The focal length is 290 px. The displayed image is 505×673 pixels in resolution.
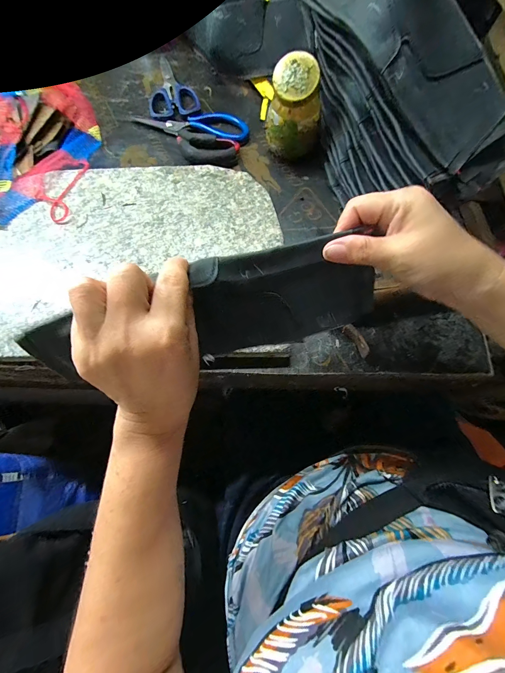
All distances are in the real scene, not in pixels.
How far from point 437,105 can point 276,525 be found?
0.46 meters

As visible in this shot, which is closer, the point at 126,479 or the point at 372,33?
the point at 126,479

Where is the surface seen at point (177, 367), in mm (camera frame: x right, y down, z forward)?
(-50, 21, 193)

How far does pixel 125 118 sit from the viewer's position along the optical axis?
1.546ft

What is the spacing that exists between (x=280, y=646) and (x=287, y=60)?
1.797 feet

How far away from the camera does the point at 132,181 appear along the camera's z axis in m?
0.39

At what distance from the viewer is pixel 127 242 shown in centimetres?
35.7

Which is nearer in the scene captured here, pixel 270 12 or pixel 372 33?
pixel 372 33

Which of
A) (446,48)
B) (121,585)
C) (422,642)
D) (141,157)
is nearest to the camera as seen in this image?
(422,642)

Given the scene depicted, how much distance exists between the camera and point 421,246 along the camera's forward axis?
20.3cm

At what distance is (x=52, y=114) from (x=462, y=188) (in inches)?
21.93

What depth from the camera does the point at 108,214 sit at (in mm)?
374

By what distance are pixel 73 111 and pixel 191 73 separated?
0.21m

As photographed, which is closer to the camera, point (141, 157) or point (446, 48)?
point (446, 48)

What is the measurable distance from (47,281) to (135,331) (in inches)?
9.71

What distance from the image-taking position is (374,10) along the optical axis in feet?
0.89

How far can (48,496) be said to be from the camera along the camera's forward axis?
0.40 metres

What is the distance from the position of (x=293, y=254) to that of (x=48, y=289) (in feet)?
0.95

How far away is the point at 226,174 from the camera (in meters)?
0.39

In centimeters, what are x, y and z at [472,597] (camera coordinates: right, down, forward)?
(13.4, 15.8, 17.7)

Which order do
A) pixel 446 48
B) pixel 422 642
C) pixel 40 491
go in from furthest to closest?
pixel 40 491, pixel 446 48, pixel 422 642

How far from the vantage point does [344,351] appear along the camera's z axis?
0.32m

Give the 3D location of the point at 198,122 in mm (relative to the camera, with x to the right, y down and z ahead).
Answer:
(-83, -328, 446)
